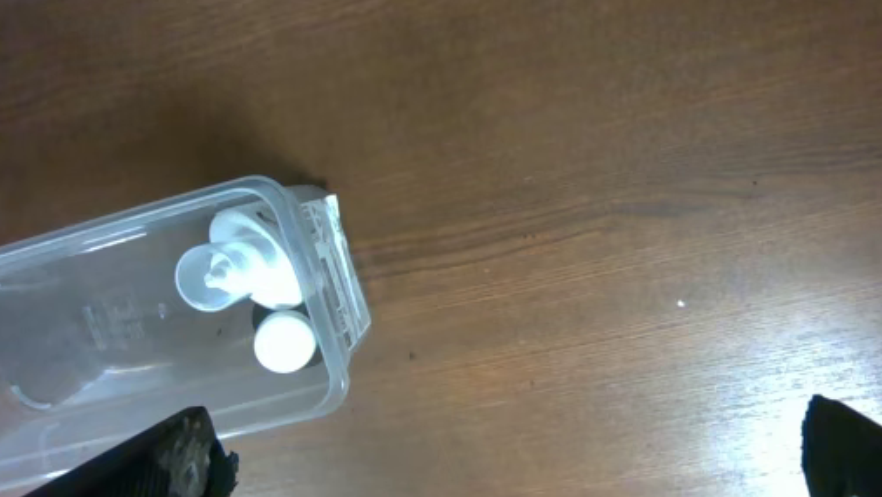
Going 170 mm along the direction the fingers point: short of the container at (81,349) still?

Yes

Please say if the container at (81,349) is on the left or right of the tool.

Left

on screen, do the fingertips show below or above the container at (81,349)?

Below

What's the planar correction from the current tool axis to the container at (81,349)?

306 mm left, 183 mm down

